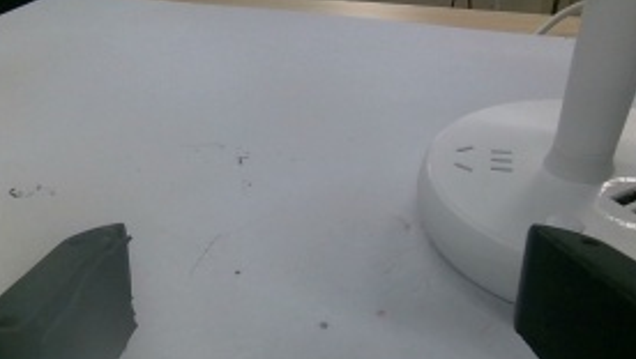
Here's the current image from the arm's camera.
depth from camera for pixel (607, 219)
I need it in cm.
Roughly 17.5 cm.
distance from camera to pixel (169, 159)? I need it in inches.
Roughly 11.2 in.
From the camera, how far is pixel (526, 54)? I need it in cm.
Roughly 35.9 cm.
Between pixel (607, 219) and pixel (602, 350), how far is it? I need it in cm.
Roughly 11.4 cm.
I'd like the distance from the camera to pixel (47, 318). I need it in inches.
Roughly 2.5 in.
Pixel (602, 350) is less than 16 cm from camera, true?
Yes.
